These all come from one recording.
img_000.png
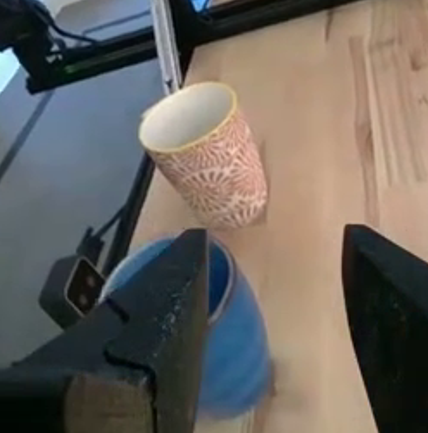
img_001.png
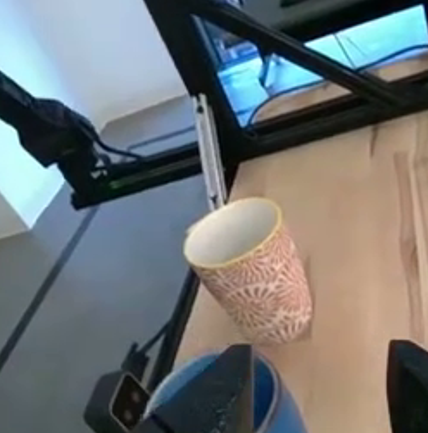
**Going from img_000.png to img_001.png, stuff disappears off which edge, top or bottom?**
Bottom.

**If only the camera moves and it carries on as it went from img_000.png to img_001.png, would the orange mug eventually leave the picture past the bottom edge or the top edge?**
The bottom edge.

